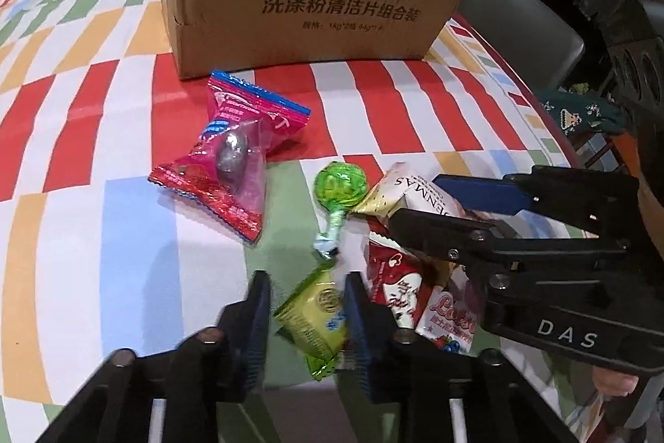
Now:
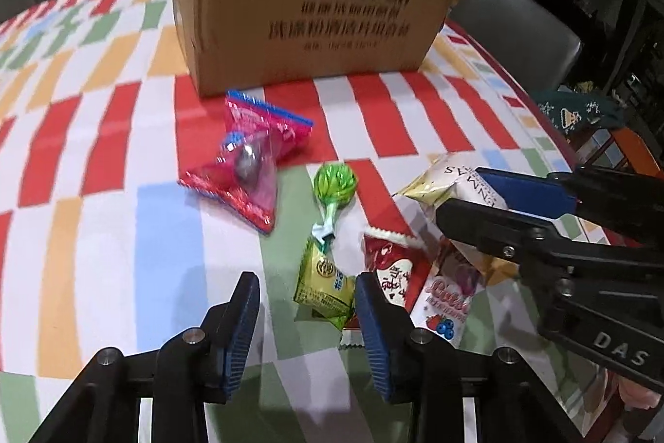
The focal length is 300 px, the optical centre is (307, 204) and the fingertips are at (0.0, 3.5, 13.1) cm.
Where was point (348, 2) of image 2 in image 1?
out of view
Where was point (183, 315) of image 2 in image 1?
[154, 333]
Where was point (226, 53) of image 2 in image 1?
[213, 28]
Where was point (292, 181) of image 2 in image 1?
[283, 180]
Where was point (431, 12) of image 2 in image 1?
out of view
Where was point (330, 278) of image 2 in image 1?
[330, 314]
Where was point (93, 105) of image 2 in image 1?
[65, 87]
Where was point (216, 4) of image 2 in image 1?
out of view
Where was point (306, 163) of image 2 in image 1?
[300, 158]
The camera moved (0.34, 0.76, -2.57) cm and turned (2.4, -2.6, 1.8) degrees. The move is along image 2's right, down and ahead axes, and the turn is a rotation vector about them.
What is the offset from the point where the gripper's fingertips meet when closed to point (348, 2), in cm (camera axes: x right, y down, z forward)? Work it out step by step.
In image 1: out of view, so can't triangulate
Depth by eye ≈ 18.1 cm
Right of the camera ≈ 3.0 cm
Down from the camera ≈ -14.8 cm
From the fingertips = (right, down, depth) - fingertips = (3.0, -14.8, 18.1) - (0.0, 3.5, 13.1) = (3.0, -18.3, 5.0) cm
Would the fingertips close on that exact spot? no
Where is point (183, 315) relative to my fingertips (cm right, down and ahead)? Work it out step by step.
In image 1: (154, 333)
Lens distortion: too large to triangulate
Depth by eye ≈ 13.1 cm
Right of the camera ≈ -6.1 cm
Down from the camera ≈ 5.4 cm
From the fingertips = (right, down, depth) - fingertips = (-6.1, 5.4, 13.1) - (0.0, 3.5, 13.1) = (-6.1, 1.9, 0.0) cm
Would the fingertips close on that exact spot? no
